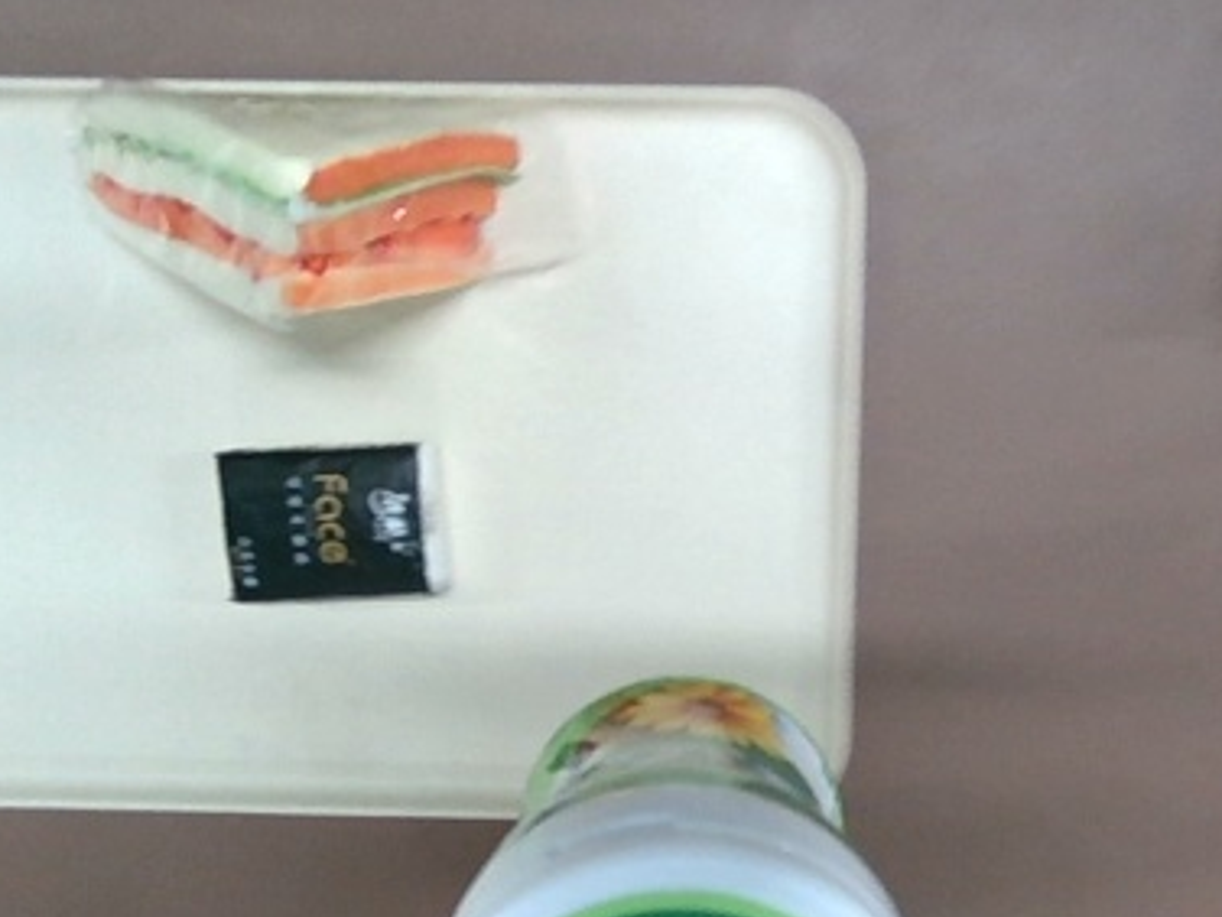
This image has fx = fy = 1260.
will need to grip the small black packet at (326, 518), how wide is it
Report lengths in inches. roughly 2.0 in
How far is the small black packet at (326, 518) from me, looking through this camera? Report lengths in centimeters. The depth is 43.4 cm.
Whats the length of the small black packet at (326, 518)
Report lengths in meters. It comes to about 0.073 m.
